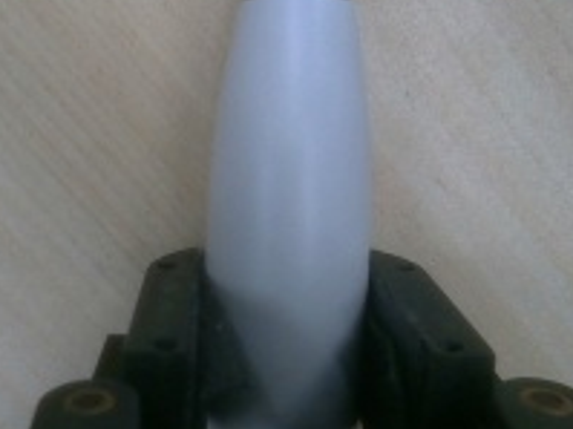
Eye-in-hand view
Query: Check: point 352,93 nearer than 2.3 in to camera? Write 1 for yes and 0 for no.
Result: 0
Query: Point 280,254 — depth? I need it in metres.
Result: 0.083 m
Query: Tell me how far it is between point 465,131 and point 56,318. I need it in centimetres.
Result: 8.3 cm
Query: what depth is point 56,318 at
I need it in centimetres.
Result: 11.4 cm
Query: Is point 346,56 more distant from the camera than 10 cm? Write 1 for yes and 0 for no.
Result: 0
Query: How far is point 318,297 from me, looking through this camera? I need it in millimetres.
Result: 84 mm
